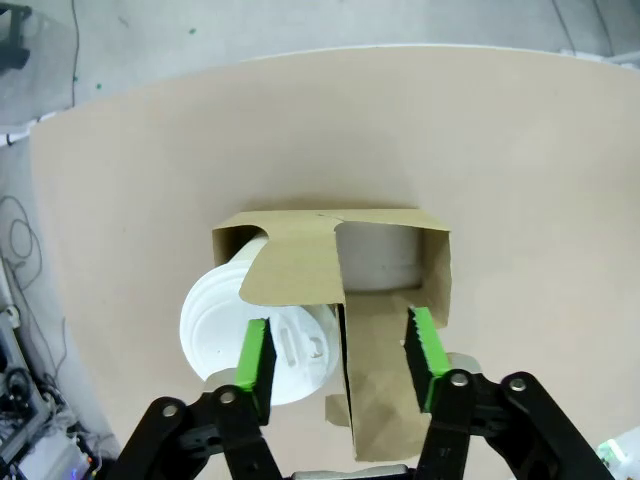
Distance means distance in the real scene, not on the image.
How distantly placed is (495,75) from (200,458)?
38.2cm

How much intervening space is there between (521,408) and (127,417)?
1.636 ft

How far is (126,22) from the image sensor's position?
106.9 cm

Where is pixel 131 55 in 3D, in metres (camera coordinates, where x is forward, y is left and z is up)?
(1.100, 0.704, 0.710)

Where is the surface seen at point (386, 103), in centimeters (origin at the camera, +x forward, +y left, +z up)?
(31.9, -6.2, 13.3)

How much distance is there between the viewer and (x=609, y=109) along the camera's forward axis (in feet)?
1.00

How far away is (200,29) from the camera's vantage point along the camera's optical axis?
107.0cm

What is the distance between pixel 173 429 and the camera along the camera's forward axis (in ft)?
0.28

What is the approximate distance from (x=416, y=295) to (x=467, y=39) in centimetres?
108.4

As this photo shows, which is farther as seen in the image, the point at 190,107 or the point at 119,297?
the point at 119,297

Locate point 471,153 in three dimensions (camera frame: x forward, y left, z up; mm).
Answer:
(327, -148, 90)

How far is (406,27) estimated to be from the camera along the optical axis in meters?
1.03

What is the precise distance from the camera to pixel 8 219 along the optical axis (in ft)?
4.20

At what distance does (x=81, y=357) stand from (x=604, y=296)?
68.4 cm

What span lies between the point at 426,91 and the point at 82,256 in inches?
16.19

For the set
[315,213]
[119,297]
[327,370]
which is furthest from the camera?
[119,297]

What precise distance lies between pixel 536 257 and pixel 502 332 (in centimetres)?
9.3

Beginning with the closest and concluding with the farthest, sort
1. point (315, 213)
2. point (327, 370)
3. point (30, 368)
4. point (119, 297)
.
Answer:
1. point (327, 370)
2. point (315, 213)
3. point (119, 297)
4. point (30, 368)

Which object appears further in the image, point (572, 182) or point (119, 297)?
point (119, 297)

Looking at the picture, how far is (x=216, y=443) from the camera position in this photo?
0.315 ft

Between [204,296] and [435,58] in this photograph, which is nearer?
[204,296]

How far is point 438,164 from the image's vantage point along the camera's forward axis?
1.085ft

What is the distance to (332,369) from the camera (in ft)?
0.61
